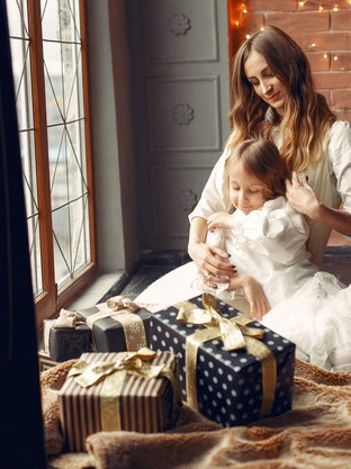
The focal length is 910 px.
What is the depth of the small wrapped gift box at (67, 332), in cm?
281.6
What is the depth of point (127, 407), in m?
2.23
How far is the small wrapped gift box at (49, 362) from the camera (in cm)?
278.7
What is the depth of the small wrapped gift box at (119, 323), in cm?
276.4
